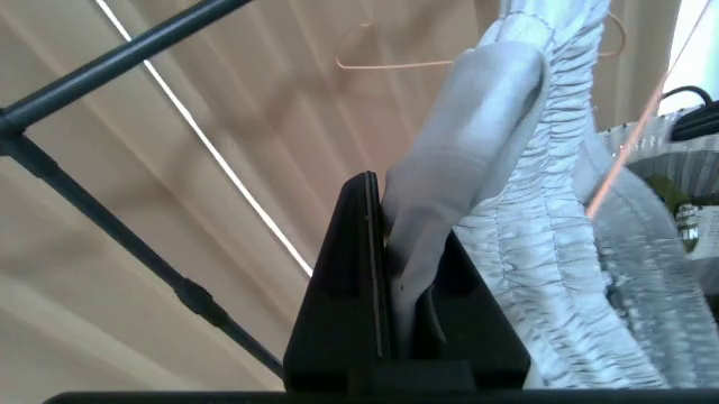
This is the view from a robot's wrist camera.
pixel (637, 70) or pixel (336, 91) nearer to camera
Answer in a sentence.
The nearer one is pixel (336, 91).
What's the z-distance of pixel (331, 122) from the camera (cm)? Round it. Tell me briefly.
Around 80 cm.
Let me know the depth of pixel (320, 92). In cm, please. Round it. Tell me briefly.
Roughly 75 cm.
Looking at this photo, would you say pixel (443, 46) is nearer to the camera than pixel (638, 74)?
Yes.
